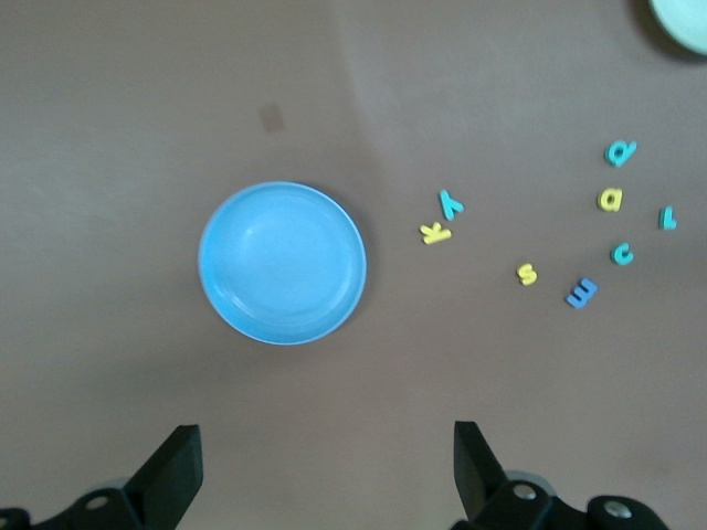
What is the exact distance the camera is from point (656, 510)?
0.616 m

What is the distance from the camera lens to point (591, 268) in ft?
1.770

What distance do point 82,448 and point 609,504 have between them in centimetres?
68.3

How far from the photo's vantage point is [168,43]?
1.575ft

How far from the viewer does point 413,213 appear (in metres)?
0.523

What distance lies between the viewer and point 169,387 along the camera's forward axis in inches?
22.33

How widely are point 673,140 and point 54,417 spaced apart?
86.7 centimetres

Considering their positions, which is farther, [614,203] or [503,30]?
[614,203]

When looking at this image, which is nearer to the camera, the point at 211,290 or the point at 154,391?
the point at 211,290

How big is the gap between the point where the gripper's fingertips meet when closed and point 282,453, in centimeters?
47.6

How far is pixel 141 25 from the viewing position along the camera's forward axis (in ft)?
1.561

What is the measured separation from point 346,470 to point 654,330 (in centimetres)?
45.5

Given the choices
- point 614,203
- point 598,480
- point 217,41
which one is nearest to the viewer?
point 217,41

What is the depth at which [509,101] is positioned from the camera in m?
0.497

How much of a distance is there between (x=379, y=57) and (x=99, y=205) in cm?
37.7

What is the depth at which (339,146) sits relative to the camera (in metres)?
0.506

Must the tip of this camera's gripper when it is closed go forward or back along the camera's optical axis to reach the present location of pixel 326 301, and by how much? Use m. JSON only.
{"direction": "forward", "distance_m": 0.374}

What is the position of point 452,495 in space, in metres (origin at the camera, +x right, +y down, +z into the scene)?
(0.136, 0.322, 0.608)

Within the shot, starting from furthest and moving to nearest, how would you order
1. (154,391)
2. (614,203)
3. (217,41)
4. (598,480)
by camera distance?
(598,480) → (154,391) → (614,203) → (217,41)

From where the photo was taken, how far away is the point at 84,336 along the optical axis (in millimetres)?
551

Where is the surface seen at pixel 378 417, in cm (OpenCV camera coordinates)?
(2.9, 20.1, 58.0)

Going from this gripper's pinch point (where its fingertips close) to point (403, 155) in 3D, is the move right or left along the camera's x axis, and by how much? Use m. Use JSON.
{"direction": "right", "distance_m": 0.066}

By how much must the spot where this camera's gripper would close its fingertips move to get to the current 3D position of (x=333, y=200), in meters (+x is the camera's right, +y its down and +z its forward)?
(-0.017, -0.142, 0.331)

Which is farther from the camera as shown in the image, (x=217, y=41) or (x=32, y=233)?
(x=32, y=233)

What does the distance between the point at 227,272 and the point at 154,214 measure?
11.2 cm

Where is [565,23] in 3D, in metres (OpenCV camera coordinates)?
(0.236, -0.279, 0.481)

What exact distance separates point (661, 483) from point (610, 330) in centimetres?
25.2
